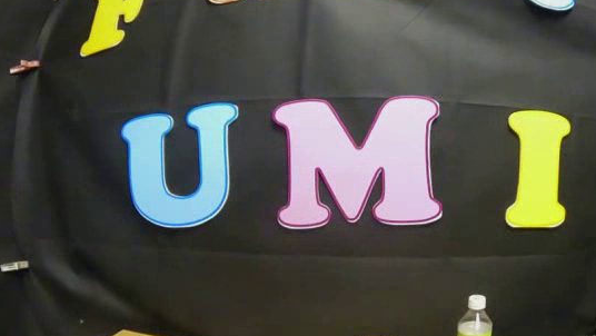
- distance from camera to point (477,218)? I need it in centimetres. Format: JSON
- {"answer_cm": 74.7}
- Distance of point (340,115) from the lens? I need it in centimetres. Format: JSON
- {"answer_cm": 81.4}
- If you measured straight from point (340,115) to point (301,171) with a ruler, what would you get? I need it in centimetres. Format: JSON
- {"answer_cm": 16.7}
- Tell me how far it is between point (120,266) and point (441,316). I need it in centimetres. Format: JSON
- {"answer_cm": 88.2}
